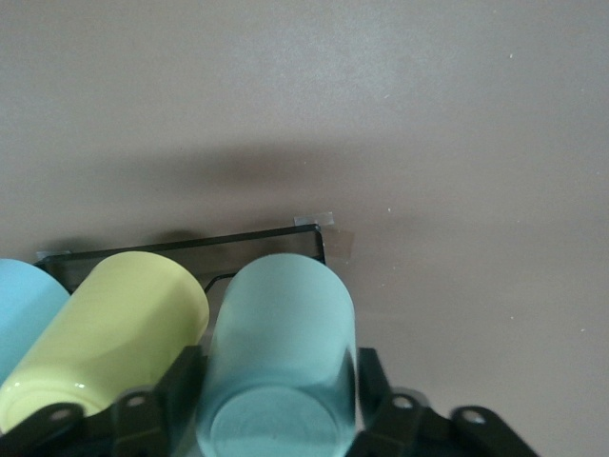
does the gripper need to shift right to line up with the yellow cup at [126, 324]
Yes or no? No
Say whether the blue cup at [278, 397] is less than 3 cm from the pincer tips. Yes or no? No
